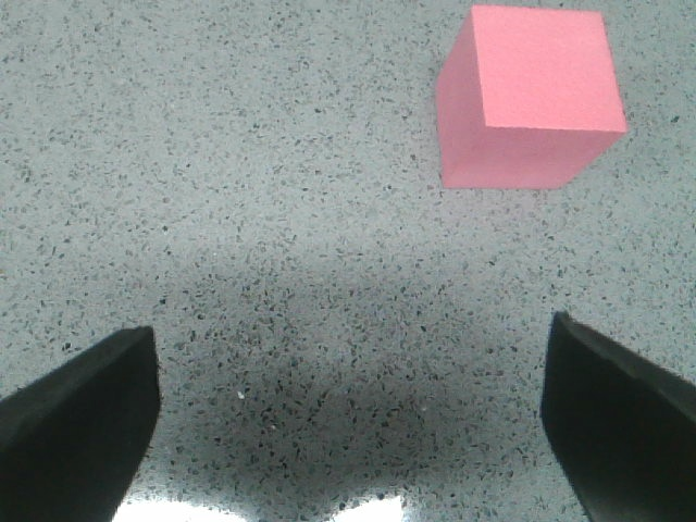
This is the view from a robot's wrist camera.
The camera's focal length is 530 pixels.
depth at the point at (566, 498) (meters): 0.22
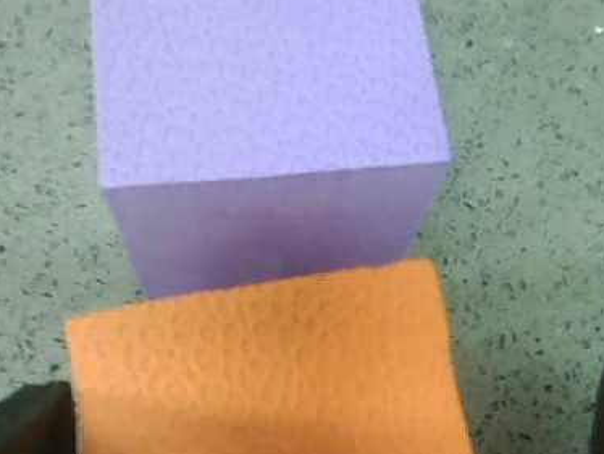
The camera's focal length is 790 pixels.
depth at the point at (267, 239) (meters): 0.16
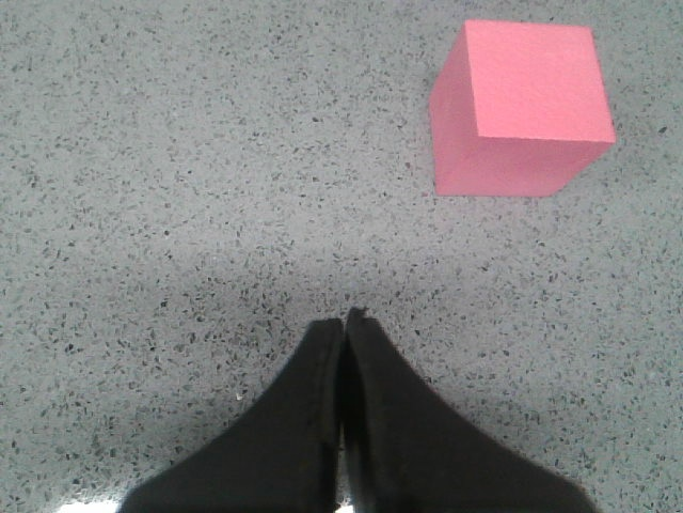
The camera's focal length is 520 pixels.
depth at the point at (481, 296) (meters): 0.25
